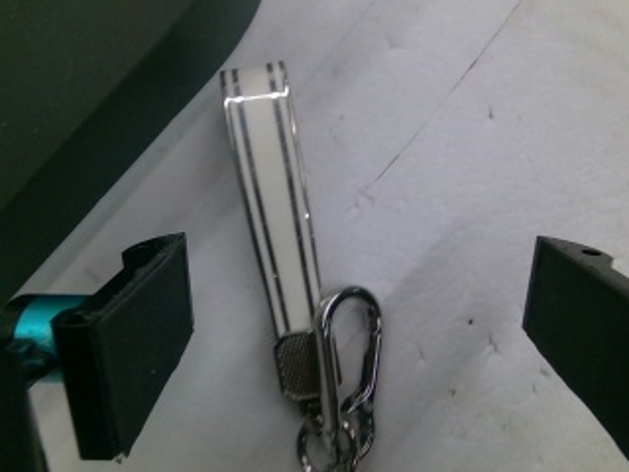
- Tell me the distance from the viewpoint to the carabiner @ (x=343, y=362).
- 0.12 m.
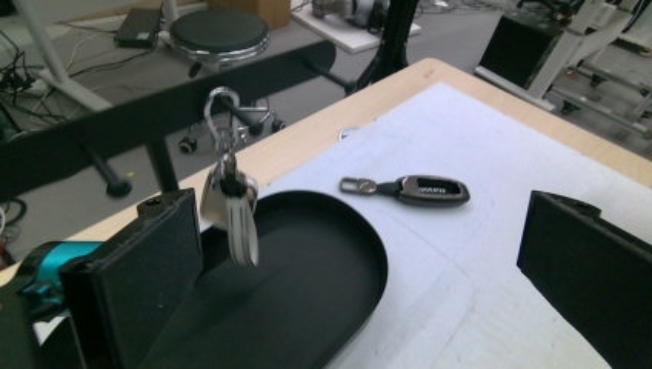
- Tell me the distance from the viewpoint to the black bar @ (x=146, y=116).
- 0.16 m.
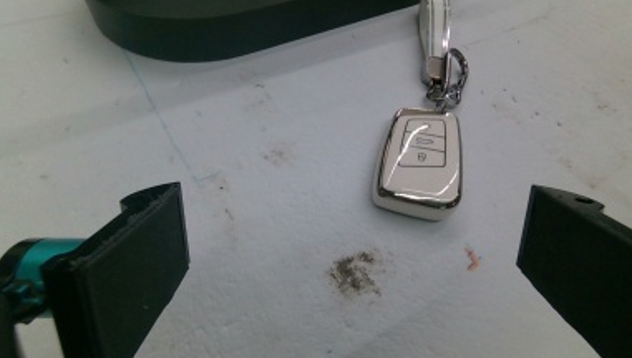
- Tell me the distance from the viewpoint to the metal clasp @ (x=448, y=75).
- 0.23 m.
